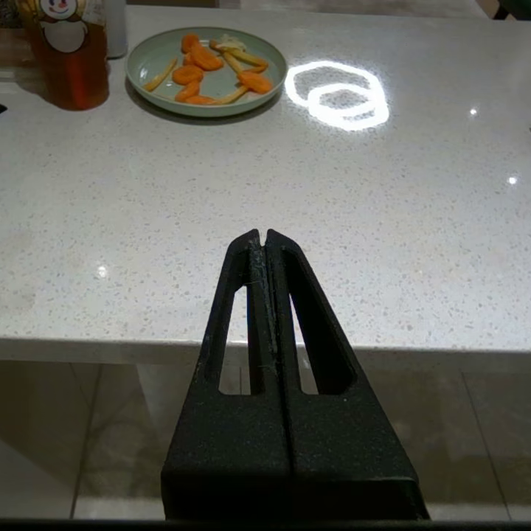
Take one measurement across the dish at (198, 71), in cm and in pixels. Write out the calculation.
Physical size ~ 19.9 cm
Edges: (126, 71), (285, 71)
Size in the image = 285 - 126 = 159 px
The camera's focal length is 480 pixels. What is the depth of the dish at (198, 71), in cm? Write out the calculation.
Depth = focal length * physical size / size in the image = 480 * 19.9 / 159 = 60.1 cm
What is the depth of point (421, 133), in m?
0.55
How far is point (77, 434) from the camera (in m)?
1.01
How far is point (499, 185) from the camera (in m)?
0.50
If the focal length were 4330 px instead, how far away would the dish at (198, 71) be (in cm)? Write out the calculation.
Depth = focal length * physical size / size in the image = 4330 * 19.9 / 159 = 541.9 cm
